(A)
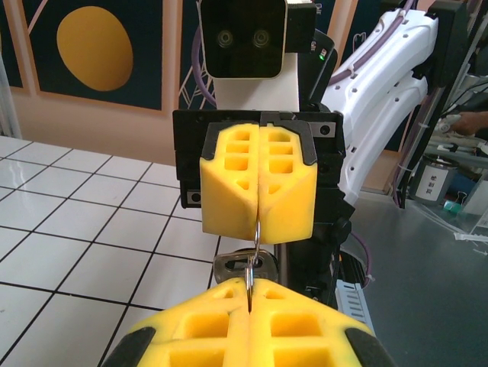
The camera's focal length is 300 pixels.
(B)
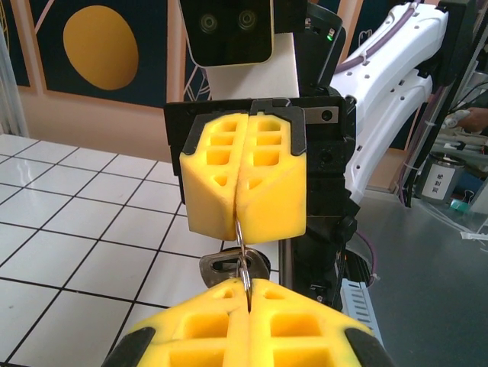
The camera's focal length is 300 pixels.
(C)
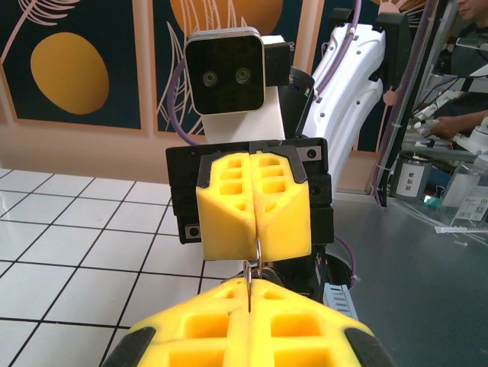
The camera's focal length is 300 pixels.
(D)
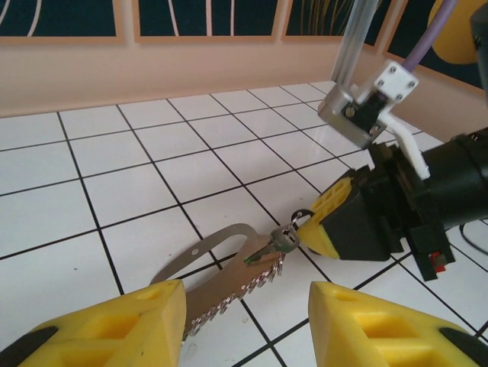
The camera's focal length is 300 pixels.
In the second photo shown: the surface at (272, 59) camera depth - 16.3 centimetres.
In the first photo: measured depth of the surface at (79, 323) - 36.7 centimetres.
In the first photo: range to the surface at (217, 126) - 15.2 centimetres.
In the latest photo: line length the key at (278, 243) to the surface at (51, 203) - 28.5 centimetres.
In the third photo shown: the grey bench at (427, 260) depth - 57.5 centimetres.
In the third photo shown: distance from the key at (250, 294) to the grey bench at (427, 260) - 61.9 centimetres.
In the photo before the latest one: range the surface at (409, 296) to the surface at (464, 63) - 47.7 centimetres.
